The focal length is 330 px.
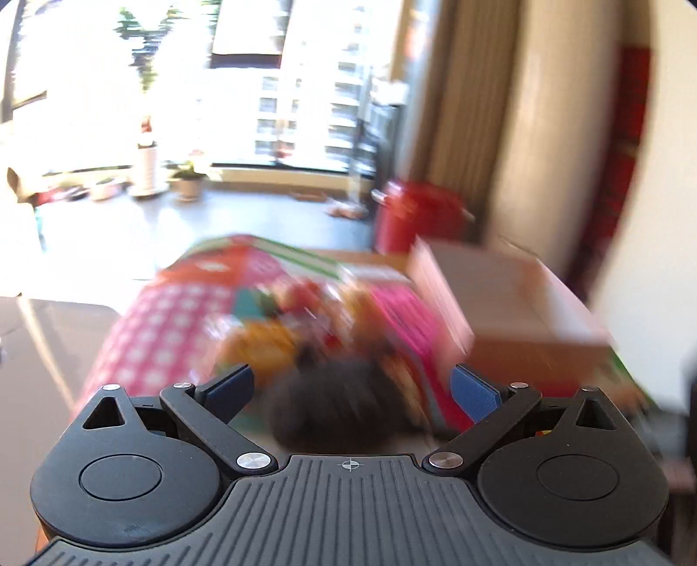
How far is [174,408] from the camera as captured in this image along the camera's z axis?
0.247ft

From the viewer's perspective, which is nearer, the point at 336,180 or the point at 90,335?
the point at 90,335

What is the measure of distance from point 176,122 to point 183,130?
0.359 feet

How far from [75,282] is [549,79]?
2061 millimetres

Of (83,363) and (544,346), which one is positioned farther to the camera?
(83,363)

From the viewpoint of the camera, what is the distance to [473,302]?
0.417 meters

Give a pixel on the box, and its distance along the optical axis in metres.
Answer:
(500, 296), 0.441 metres

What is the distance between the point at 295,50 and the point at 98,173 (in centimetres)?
214.1

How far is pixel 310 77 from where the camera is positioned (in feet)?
7.651

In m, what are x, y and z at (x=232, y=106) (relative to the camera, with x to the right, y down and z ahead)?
(-1.012, -1.561, 2.372)

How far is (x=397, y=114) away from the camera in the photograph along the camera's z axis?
4.213 ft

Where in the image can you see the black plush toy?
(343, 405)

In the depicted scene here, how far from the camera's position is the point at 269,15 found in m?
1.956

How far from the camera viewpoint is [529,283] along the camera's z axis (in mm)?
430

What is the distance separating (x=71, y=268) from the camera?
1258 mm

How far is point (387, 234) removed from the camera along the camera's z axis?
995 mm

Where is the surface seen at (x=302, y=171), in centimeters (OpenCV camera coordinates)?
(-40.1, -99.0, 265.0)

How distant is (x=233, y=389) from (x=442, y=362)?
8.59 inches

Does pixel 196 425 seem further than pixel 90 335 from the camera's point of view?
No
